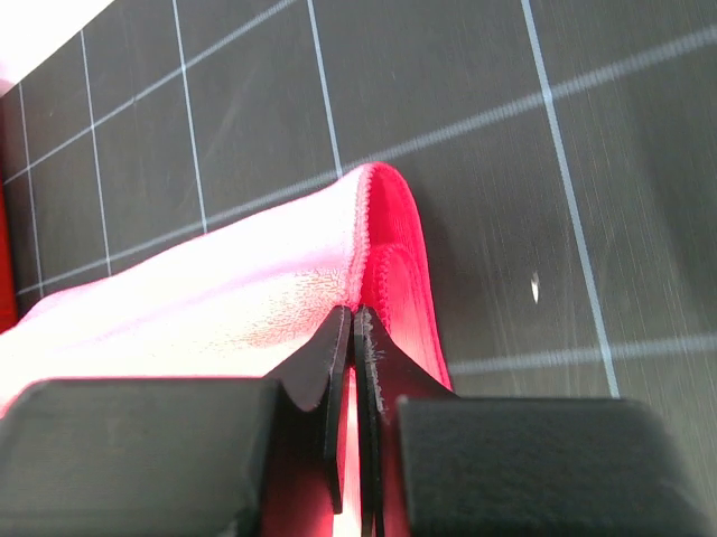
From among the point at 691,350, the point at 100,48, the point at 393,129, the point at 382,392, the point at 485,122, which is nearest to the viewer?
the point at 382,392

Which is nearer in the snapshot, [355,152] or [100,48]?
[355,152]

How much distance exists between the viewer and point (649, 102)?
0.540 ft

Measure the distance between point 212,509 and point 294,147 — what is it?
0.232 metres

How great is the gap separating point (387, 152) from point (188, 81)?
0.529 feet

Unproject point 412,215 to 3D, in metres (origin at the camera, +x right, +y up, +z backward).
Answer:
(0.024, 0.024, -0.202)

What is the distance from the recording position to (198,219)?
28.4cm

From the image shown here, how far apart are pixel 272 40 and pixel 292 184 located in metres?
0.087

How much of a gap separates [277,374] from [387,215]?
103 mm

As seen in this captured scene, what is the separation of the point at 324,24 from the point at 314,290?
166 mm

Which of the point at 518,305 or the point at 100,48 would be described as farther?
the point at 100,48

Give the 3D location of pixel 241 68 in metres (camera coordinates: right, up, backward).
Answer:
(-0.073, 0.122, -0.267)

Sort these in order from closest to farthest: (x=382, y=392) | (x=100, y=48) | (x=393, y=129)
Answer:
(x=382, y=392)
(x=393, y=129)
(x=100, y=48)

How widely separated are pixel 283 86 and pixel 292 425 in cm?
23.9

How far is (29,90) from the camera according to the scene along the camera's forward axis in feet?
1.293

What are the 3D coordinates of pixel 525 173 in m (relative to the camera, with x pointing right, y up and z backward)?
(0.071, 0.040, -0.186)

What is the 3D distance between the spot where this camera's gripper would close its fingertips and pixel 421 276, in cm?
6.3

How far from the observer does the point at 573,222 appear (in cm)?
17.8

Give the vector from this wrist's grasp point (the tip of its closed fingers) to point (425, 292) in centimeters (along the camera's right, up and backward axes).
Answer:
(3.3, 0.7, -5.3)

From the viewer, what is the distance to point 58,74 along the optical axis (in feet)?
1.213

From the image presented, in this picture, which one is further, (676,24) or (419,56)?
(419,56)

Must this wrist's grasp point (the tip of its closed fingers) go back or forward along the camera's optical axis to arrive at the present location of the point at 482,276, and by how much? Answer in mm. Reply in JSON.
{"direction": "forward", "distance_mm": 46}

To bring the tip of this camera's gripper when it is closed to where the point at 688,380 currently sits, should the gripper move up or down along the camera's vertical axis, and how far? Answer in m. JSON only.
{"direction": "down", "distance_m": 0.023}

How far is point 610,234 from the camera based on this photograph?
0.171 meters

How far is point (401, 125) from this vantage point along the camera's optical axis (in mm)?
215

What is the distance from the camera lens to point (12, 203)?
40.8cm

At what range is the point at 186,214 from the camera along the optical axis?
0.291m
